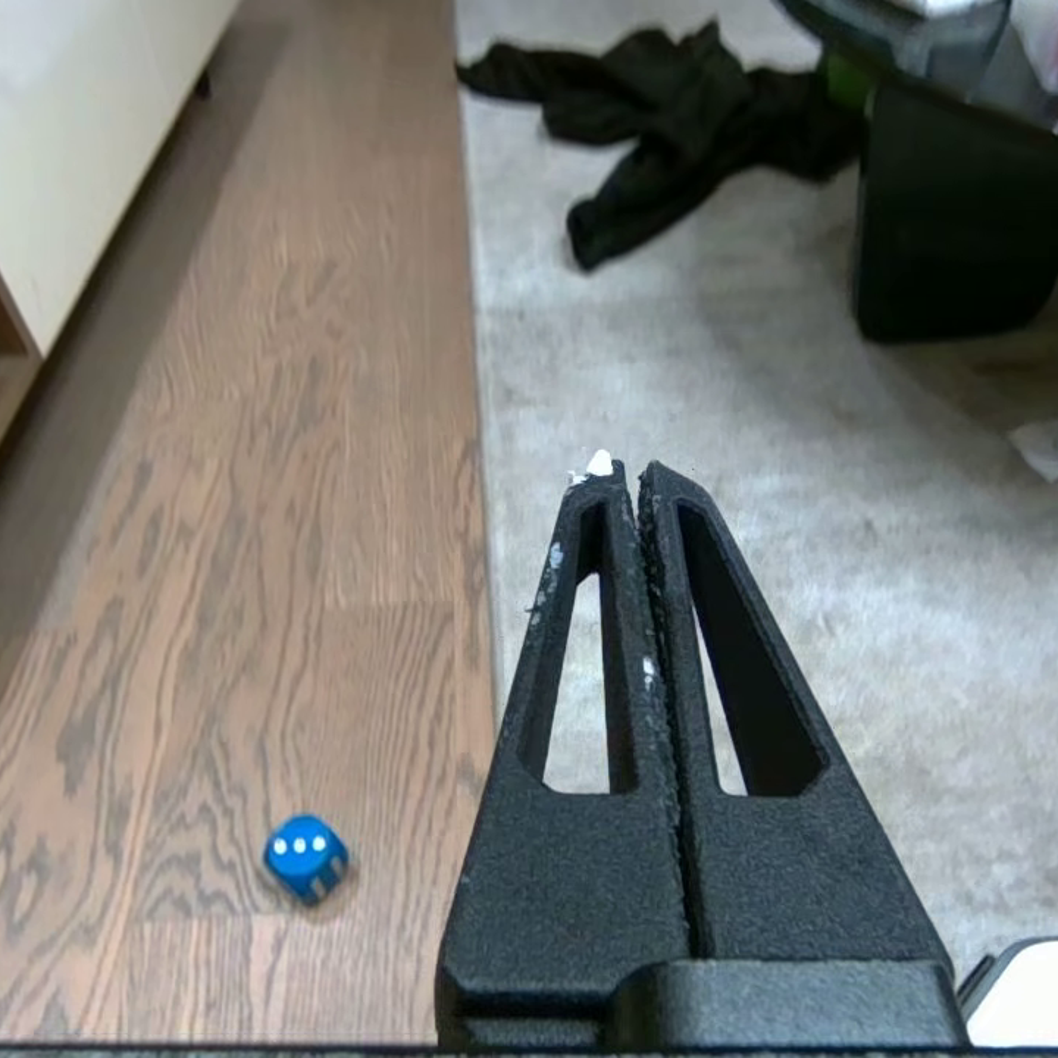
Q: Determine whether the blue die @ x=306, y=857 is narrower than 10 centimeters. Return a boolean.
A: true
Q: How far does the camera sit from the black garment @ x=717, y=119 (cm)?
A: 144.1 centimeters
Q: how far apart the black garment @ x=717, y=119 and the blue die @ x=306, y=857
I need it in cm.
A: 121.2 centimeters
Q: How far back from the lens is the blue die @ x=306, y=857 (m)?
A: 0.711 meters
